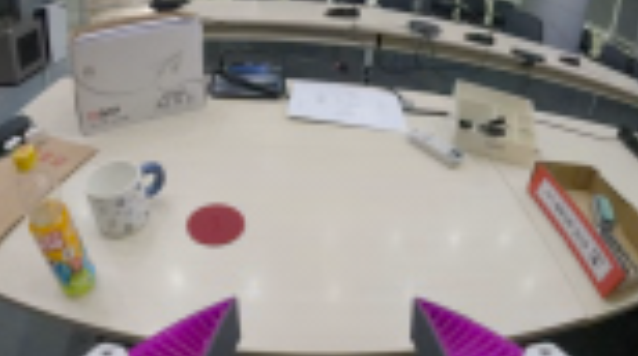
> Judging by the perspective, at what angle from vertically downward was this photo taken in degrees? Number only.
55
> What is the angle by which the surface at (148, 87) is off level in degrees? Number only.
88
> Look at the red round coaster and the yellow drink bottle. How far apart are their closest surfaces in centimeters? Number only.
16
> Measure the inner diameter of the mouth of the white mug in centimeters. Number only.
9
